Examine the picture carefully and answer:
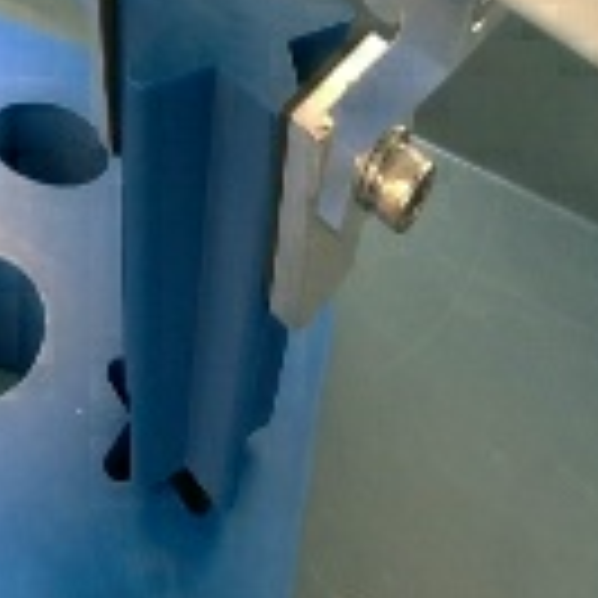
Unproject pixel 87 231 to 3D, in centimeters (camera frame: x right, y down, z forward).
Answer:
(-7.2, -1.7, 23.2)

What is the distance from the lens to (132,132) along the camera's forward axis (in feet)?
0.387

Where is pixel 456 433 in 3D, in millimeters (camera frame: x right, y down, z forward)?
(62, 41, 295)

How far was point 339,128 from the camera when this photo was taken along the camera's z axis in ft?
0.354

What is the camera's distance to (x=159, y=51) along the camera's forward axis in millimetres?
116

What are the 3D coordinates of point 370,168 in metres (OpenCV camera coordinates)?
(0.010, -0.015, 0.108)

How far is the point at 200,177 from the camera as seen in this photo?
127mm

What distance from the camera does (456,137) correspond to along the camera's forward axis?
14.77 inches

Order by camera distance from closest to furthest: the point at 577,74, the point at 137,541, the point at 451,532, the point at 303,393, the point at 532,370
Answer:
the point at 137,541
the point at 303,393
the point at 451,532
the point at 532,370
the point at 577,74

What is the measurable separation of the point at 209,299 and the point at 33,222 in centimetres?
11.2

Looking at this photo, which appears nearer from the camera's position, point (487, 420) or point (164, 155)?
point (164, 155)

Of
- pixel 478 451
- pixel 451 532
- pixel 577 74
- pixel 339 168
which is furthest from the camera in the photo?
pixel 577 74

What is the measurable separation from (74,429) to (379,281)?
166 mm

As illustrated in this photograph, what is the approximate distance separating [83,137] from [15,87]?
2.9cm

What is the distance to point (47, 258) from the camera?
222 millimetres

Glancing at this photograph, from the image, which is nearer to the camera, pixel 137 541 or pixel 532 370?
pixel 137 541

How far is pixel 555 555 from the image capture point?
0.916ft

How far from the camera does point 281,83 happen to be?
0.375ft

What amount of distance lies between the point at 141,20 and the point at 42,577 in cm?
11.3

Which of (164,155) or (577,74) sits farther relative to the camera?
(577,74)

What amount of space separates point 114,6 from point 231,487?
0.096 m

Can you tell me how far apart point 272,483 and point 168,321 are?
7.2cm

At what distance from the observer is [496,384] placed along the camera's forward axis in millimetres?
312
